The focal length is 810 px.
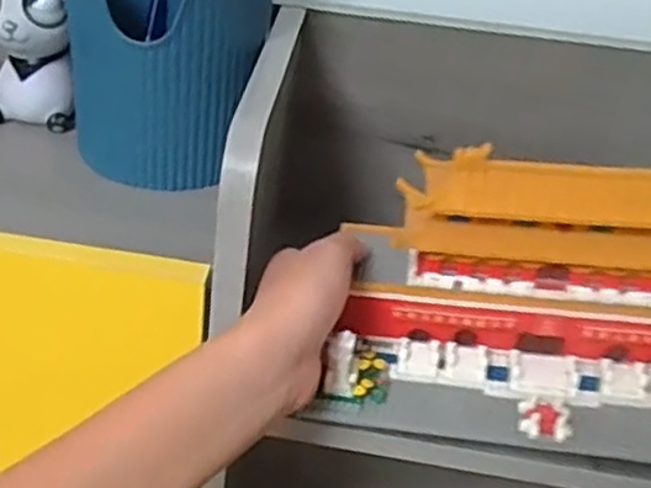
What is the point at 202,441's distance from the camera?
0.324 m

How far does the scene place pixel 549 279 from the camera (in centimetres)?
42.9

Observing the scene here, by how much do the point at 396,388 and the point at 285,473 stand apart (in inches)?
14.31

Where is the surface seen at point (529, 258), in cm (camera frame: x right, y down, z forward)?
(10.1, 0.8, 41.8)

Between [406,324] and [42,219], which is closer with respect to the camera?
[406,324]

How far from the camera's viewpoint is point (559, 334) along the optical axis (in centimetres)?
42.3

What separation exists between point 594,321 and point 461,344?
6.5cm

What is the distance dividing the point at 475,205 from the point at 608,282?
0.262ft

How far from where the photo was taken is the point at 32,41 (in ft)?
1.608

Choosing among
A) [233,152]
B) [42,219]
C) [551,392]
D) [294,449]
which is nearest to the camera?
[233,152]

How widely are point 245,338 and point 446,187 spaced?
131 mm

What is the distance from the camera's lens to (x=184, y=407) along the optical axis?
325 mm

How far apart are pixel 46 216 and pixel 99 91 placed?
0.141 meters

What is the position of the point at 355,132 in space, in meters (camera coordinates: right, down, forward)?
(0.020, -0.076, 0.580)

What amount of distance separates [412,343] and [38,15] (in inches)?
11.65

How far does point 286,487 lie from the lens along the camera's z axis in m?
0.742

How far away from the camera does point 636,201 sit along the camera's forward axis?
1.310ft

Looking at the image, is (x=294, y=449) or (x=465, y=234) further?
(x=294, y=449)

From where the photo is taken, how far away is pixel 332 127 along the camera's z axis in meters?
0.576

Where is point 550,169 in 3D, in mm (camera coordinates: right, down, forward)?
(107, -34, 408)

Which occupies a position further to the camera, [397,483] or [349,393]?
[397,483]

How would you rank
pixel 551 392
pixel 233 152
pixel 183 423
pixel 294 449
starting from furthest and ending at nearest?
1. pixel 294 449
2. pixel 551 392
3. pixel 233 152
4. pixel 183 423

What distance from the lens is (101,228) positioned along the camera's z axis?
0.585 m
